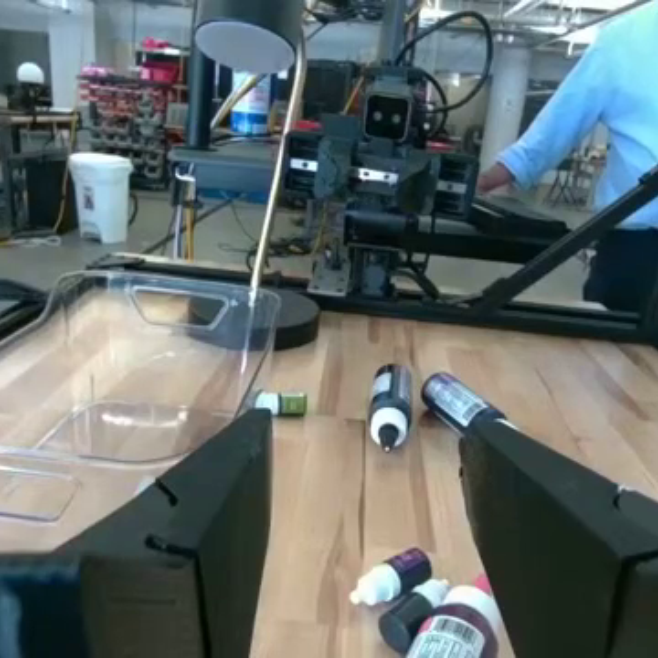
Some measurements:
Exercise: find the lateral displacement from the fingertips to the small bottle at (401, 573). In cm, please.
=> right 3.2
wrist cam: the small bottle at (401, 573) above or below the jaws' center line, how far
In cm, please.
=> down 16.9
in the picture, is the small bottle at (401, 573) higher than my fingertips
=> no
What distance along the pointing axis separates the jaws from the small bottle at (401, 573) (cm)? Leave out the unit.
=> 15.3
